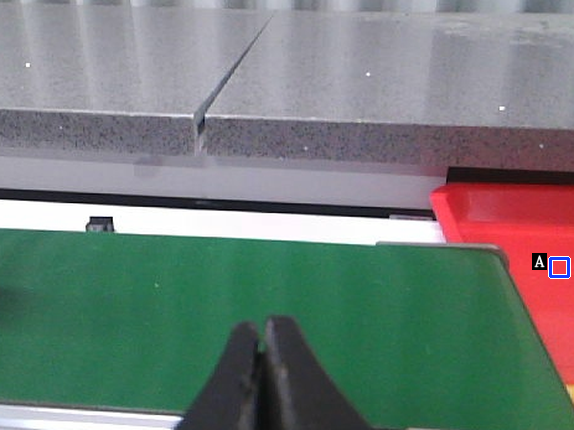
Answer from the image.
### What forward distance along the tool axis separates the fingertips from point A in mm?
Approx. 342 mm.

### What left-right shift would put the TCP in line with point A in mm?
233 mm right.

